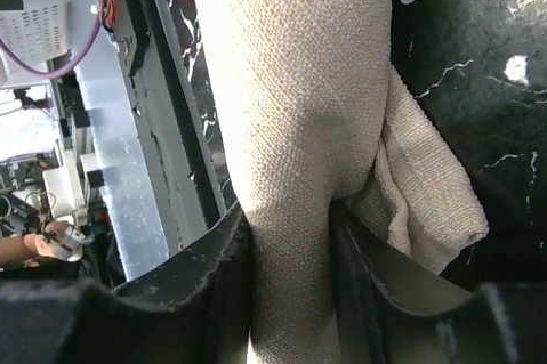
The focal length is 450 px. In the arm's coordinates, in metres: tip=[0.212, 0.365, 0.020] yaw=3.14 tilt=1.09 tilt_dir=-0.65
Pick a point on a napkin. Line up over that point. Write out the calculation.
Napkin: at (286, 41)
Spot straight below the gripper: (332, 196)
Offset right in the picture ≈ 0.026 m (measured in the arm's xy plane; from this camera angle, the point appears left of the landing spot)
Offset up in the picture ≈ 0.056 m
Picture right, in the arm's axes = (cos(yaw), sin(yaw)) = (cos(3.14), sin(3.14)) = (-1.000, 0.002)
Picture up, in the arm's axes = (-sin(yaw), cos(yaw)) = (-0.002, -1.000)
Move = offset right × picture right + offset up × picture up = 0.026 × (-1.000, 0.002) + 0.056 × (-0.002, -1.000) = (-0.026, -0.056) m
Goal = tip + move = (0.212, 0.365) + (-0.026, -0.056) = (0.186, 0.309) m
Length of the move = √((-0.026)² + (-0.056)²) = 0.062 m
Lined up already (within 0.02 m)? 0.062 ≥ 0.02, so no
